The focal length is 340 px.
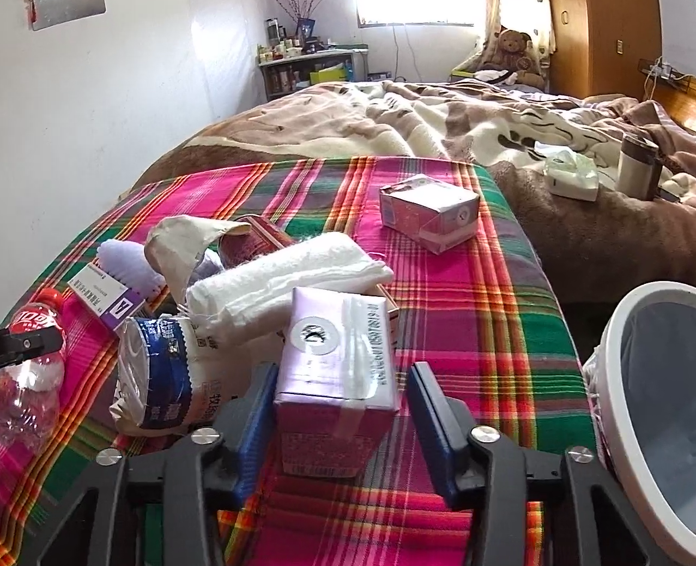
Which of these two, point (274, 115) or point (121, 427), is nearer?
point (121, 427)

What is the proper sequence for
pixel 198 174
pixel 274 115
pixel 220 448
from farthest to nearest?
pixel 274 115 > pixel 198 174 > pixel 220 448

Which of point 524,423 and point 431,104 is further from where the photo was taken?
point 431,104

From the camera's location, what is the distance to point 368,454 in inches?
4.41

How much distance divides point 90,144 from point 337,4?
2.098 metres

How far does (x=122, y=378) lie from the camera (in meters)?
0.123

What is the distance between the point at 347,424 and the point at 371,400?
0.012 m

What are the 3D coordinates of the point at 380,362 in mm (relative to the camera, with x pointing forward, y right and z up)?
(104, 10, -25)

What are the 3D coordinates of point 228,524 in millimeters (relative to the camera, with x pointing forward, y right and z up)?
(114, -52, -107)

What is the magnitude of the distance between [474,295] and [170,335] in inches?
7.17

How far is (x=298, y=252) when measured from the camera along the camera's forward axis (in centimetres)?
16.1

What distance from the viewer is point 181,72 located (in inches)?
53.19

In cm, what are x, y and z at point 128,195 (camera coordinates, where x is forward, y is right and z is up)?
(47.2, -37.5, 15.2)

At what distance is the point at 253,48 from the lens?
189.5 centimetres

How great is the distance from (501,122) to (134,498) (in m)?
0.843

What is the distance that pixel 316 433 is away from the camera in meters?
0.101

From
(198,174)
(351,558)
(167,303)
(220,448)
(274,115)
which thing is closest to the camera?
(220,448)

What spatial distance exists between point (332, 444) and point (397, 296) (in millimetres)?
129

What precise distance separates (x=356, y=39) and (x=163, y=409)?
2.795 meters

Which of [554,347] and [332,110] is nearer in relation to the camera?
[554,347]

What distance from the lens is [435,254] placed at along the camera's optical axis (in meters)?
0.252

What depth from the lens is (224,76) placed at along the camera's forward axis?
169.2 centimetres

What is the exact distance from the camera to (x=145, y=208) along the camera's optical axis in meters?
0.397
